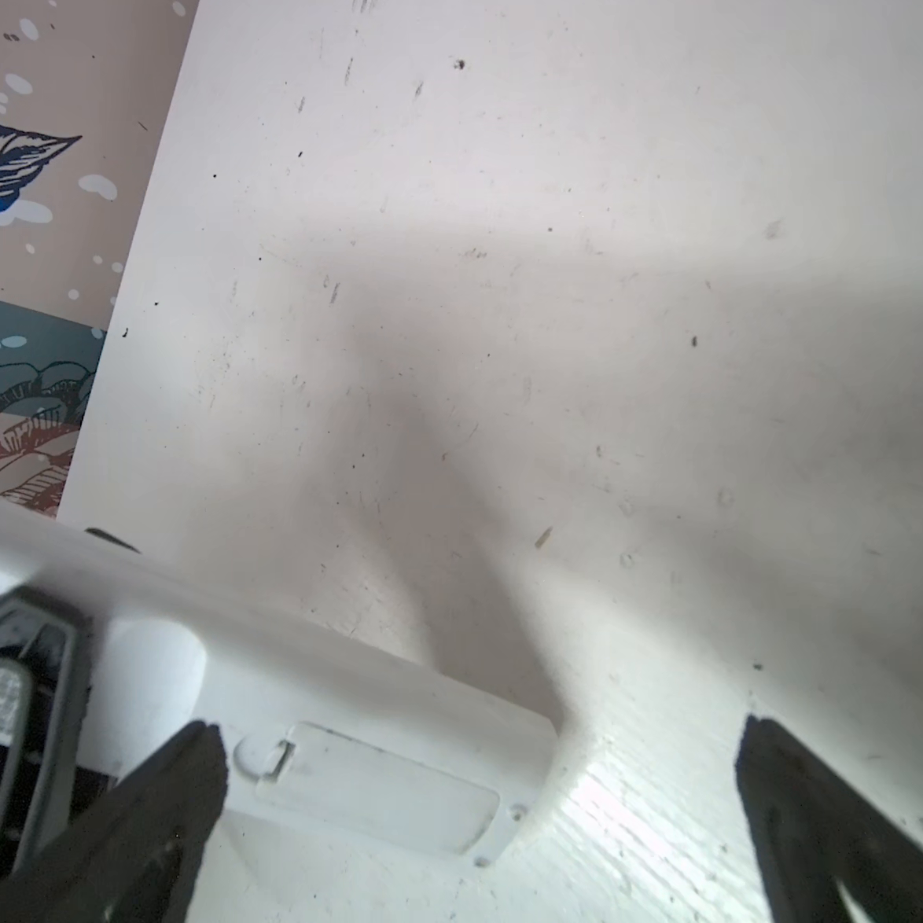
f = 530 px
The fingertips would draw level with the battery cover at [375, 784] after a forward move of 19 millimetres.
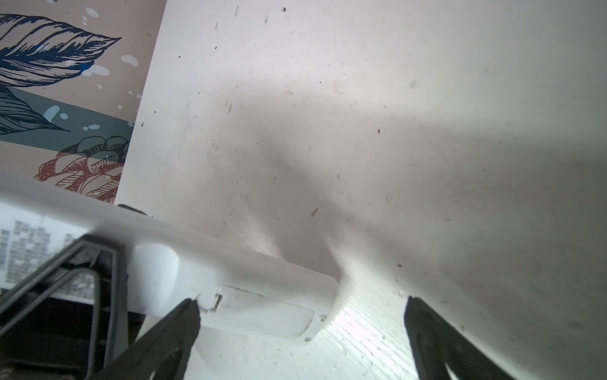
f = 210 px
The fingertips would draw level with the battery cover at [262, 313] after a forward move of 18 millimetres.
